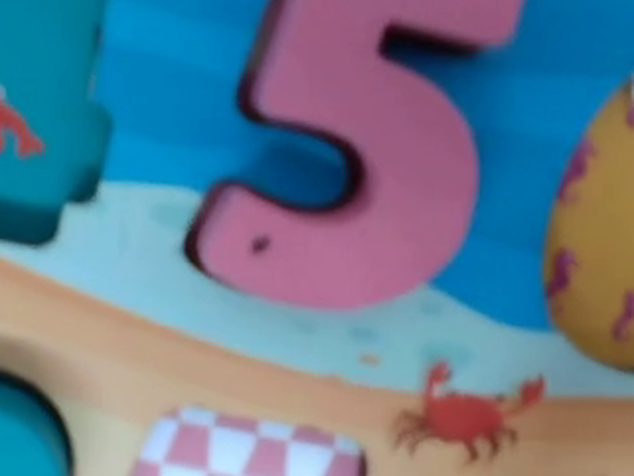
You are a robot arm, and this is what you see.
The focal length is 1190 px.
The range from the camera to point (255, 137) is 0.115m.
The camera sees point (170, 230) at a depth of 0.115m.
Judging by eye, point (12, 263) is 0.113m from the camera.
